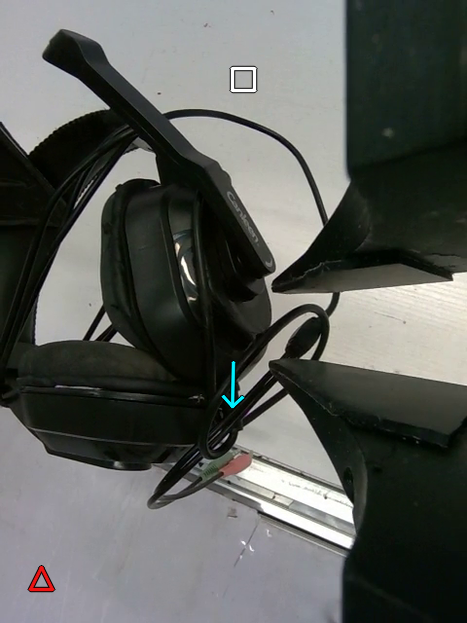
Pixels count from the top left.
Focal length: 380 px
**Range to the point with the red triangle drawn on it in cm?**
32.8 centimeters.

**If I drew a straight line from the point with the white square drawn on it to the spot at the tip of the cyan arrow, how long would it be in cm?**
46.5 centimeters.

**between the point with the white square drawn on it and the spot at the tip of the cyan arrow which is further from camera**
The point with the white square drawn on it.

